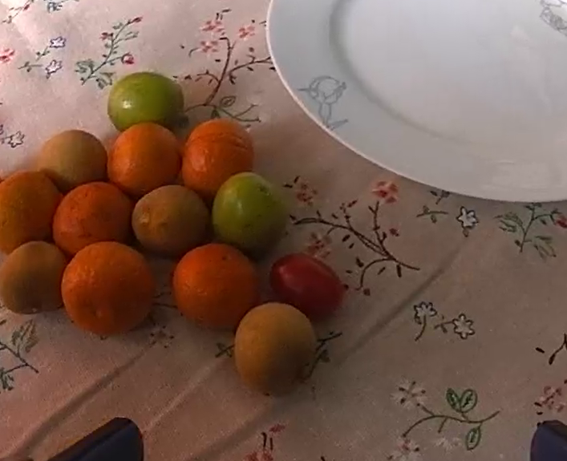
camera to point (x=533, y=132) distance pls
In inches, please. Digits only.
9.7

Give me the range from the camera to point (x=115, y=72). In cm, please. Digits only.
27.9

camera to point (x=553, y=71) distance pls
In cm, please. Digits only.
26.7

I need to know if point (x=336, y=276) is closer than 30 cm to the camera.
yes

